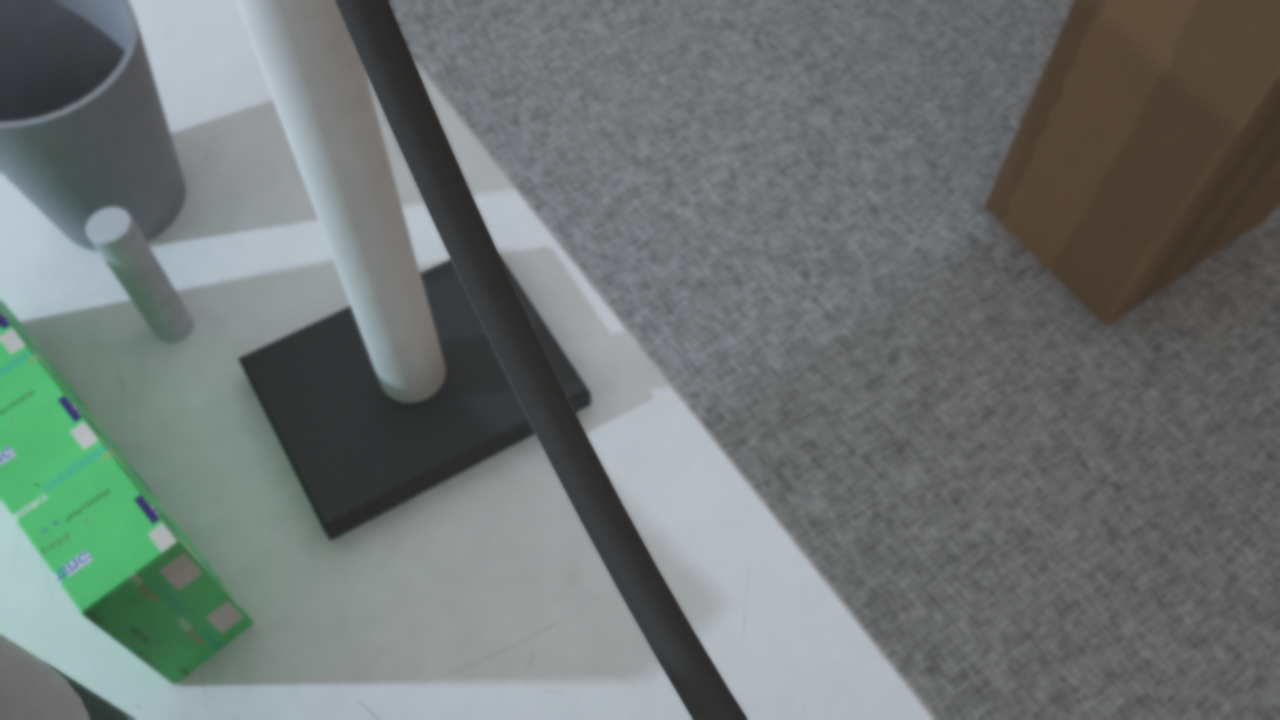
From the spot at pixel (996, 441), how far is the spot at pixel (472, 73)? I need it in inches.
33.6 in
So which is further, the spot at pixel (457, 346) or the spot at pixel (139, 14)?
The spot at pixel (139, 14)
which one closer to camera, the spot at pixel (128, 238) or the spot at pixel (996, 441)?
The spot at pixel (128, 238)
Tell me the distance from the viewpoint to the cylinder at (140, 274). I need it in inches.
19.3 in
Which sits further from the lens, the spot at pixel (1091, 514) or the spot at pixel (472, 73)?
The spot at pixel (472, 73)
the depth at the spot at pixel (196, 438)? I need it in inches.
20.2 in
Using depth, how far is the cylinder at (140, 274) from the spot at pixel (196, 438)? I need it in inches.
2.9 in
how far the spot at pixel (139, 14) from the spot at pixel (128, 238)
I need it in inches.
8.8 in
